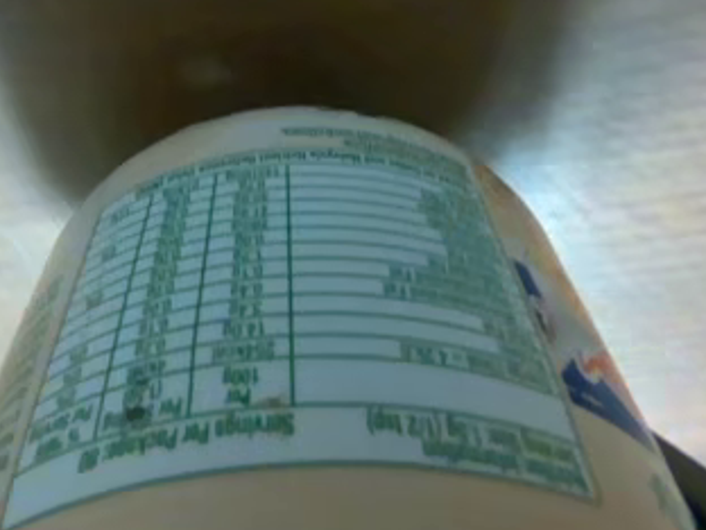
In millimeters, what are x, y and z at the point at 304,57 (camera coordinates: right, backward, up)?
(-6, -87, 25)

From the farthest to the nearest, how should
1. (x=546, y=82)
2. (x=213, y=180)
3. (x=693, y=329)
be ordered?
(x=693, y=329) > (x=546, y=82) > (x=213, y=180)

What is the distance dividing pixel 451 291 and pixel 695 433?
0.515 feet

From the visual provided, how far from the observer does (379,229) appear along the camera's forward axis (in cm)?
6.8

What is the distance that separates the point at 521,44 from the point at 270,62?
0.030m

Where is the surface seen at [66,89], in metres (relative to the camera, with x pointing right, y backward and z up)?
(-0.035, -0.086, 0.022)

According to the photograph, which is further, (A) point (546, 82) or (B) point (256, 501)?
(A) point (546, 82)

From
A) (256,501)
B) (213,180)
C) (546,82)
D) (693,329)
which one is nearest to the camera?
(256,501)

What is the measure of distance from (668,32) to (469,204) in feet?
0.121

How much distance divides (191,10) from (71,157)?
29 millimetres

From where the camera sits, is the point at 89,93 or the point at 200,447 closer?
the point at 200,447

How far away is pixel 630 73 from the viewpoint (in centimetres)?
9.4

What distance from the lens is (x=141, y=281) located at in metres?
0.064

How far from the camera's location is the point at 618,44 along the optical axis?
0.296ft

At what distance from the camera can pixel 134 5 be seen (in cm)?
7.8

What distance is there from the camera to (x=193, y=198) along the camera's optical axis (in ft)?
0.233

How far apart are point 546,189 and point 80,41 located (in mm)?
69

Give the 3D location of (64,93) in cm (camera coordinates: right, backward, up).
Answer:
(-3.6, -8.7, 2.1)

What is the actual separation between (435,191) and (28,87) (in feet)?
0.168

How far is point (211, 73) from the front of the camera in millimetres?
87

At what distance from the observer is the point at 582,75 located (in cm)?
9.4

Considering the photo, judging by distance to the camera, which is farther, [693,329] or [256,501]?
[693,329]

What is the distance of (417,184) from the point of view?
0.245 ft
